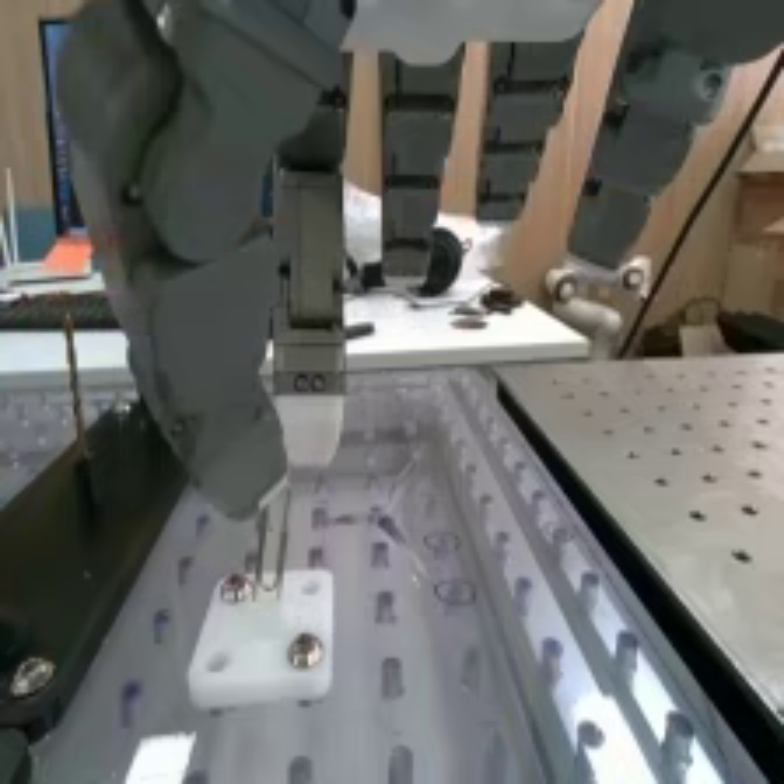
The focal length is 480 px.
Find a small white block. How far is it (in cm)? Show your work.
Location: (239, 656)
Edges: (201, 640), (330, 640)
Apparent span = 330 − 201 = 129 px
True span ≈ 3.9 cm
Depth = focal length × true span ÷ apparent span = 480 × 3.9 ÷ 129 = 14.5 cm
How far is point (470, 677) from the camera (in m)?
0.142
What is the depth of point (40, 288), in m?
1.091
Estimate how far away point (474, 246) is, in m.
1.059
